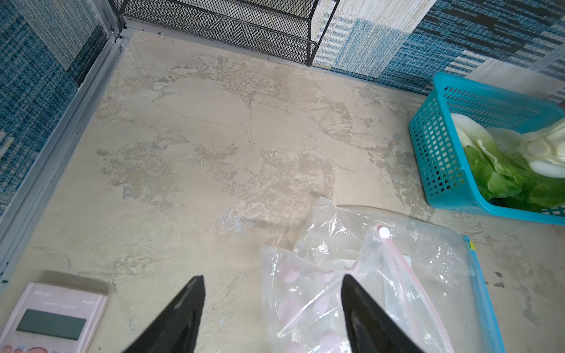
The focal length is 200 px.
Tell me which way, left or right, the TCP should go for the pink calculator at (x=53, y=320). Left
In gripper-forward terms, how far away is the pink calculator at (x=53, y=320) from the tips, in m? Around 0.06m
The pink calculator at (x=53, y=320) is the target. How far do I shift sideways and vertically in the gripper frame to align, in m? Left by 0.24m, down by 0.14m
